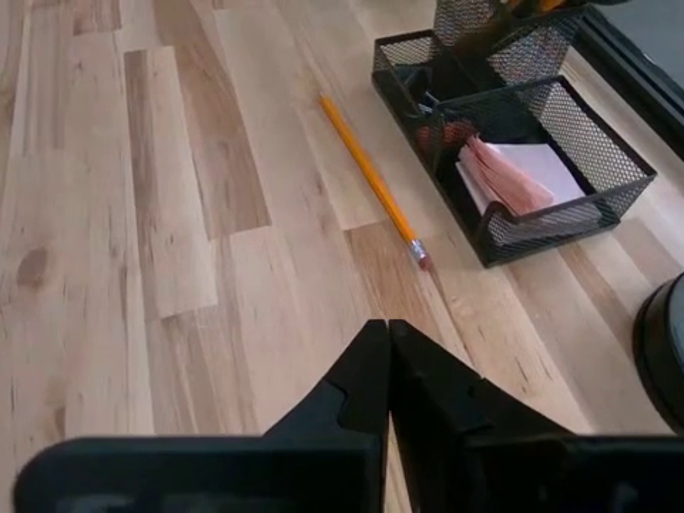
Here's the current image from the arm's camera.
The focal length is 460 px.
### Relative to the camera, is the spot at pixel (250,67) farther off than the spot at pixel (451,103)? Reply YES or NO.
YES

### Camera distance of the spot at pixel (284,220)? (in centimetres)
It's about 31.4 centimetres away.

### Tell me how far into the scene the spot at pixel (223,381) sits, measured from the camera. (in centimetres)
Roughly 25.3 centimetres from the viewpoint.

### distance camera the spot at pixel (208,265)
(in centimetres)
Somewhere near 29.3 centimetres.

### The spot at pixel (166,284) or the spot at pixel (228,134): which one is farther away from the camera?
Farther: the spot at pixel (228,134)

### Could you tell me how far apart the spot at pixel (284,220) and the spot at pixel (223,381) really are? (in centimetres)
I get 11.4 centimetres.

